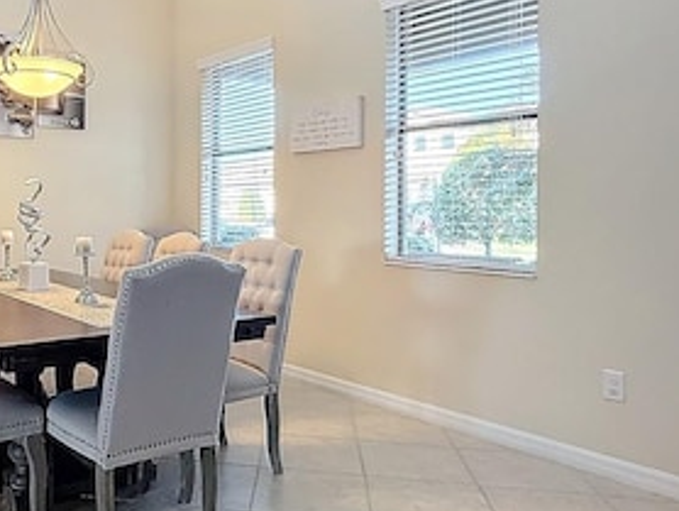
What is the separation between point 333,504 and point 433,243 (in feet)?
5.51

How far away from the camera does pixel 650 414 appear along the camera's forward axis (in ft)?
10.7

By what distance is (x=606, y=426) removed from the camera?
338 cm

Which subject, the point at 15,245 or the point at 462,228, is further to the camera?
the point at 15,245

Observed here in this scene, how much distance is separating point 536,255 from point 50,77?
98.1 inches

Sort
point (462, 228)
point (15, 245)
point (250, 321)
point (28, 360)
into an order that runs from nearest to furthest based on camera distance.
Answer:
1. point (28, 360)
2. point (250, 321)
3. point (462, 228)
4. point (15, 245)

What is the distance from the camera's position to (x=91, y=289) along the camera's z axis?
3.13m

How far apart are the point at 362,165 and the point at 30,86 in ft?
6.48

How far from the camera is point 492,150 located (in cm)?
377

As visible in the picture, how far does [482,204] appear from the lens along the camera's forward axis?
12.5 ft

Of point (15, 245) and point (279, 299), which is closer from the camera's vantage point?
point (279, 299)

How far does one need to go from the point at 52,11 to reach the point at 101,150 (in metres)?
1.11

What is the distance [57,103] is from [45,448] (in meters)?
3.37

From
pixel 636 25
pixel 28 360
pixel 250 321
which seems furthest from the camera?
pixel 636 25

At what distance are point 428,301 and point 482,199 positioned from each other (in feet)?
2.01

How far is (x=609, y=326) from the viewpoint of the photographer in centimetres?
337

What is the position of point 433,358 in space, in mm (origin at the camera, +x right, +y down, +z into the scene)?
(443, 547, 3987)

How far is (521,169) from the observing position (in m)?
3.66

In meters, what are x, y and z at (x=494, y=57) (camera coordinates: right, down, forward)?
(0.70, -0.97, 3.72)

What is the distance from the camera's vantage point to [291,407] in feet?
13.6

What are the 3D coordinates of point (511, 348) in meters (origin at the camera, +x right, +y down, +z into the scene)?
(0.76, 0.44, 3.68)

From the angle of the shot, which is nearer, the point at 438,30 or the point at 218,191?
the point at 438,30

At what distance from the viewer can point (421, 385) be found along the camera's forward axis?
4.05 metres
